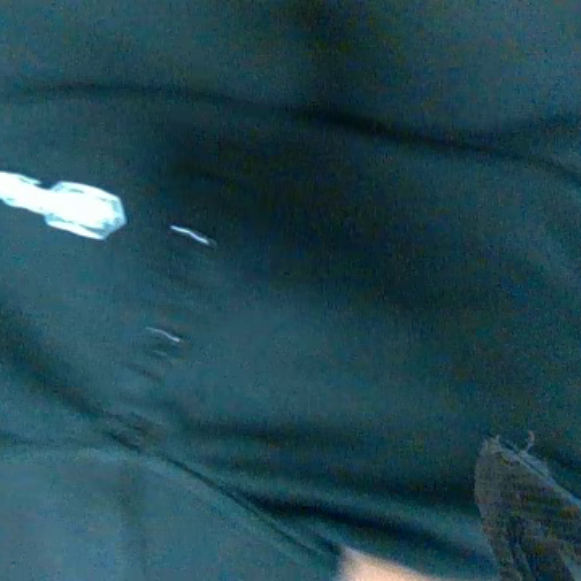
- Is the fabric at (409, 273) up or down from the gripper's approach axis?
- down
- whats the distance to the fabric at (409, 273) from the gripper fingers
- about 7.0 inches
